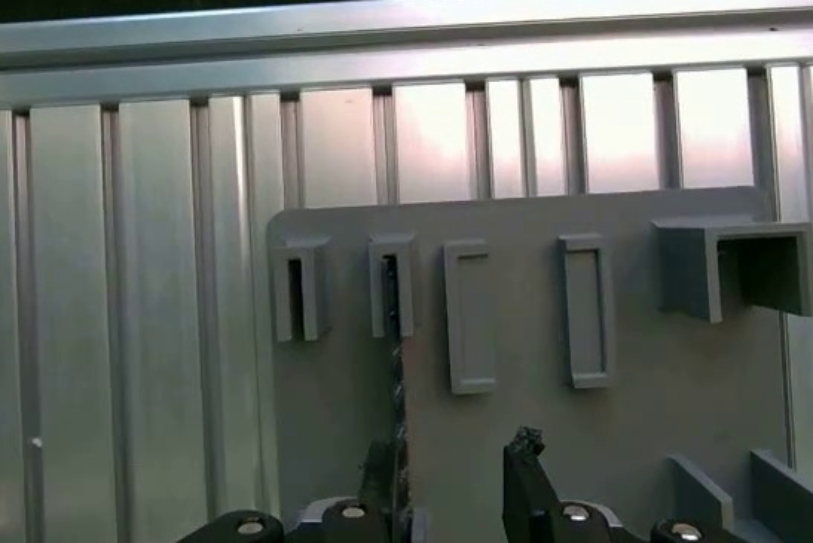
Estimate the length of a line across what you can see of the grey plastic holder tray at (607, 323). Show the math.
True span: about 20.7 cm
Opposite edges: (277, 382), (781, 369)
Span in the image = sqrt((781 - 277)^2 + (382 - 369)^2) = 504 px
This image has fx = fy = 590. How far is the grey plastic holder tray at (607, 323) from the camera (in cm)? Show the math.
Depth = focal length * true span / span in the image = 590 * 20.7 / 504 = 24.2 cm
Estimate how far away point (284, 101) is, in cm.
25.4
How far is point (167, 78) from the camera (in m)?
0.250
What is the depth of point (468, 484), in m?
0.240
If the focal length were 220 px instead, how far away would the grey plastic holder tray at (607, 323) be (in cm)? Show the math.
Depth = focal length * true span / span in the image = 220 * 20.7 / 504 = 9.0 cm
